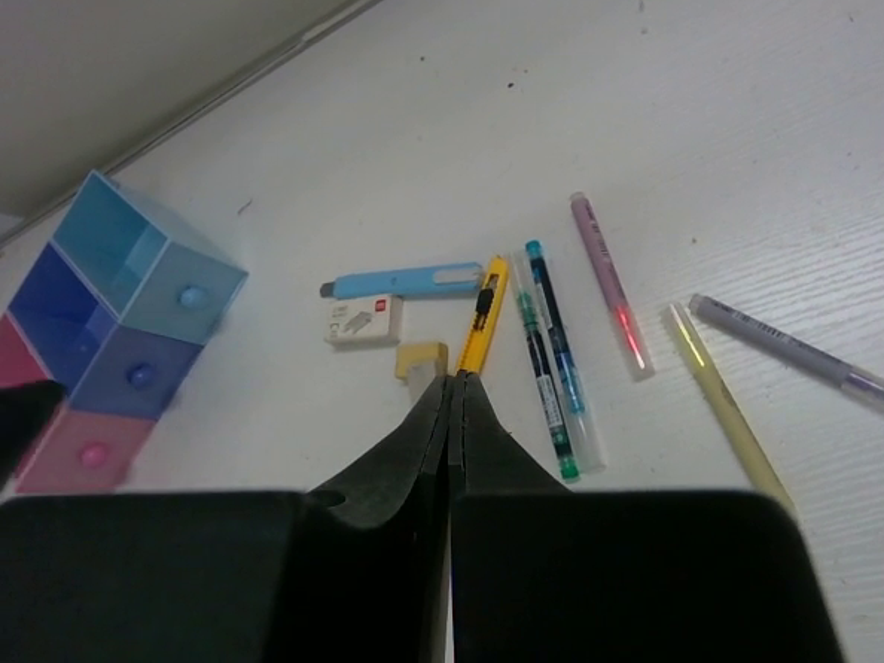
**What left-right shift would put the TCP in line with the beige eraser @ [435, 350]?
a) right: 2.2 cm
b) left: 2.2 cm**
b) left: 2.2 cm

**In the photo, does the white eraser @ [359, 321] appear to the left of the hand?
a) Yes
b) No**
a) Yes

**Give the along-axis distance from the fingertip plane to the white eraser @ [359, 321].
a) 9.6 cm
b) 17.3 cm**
b) 17.3 cm

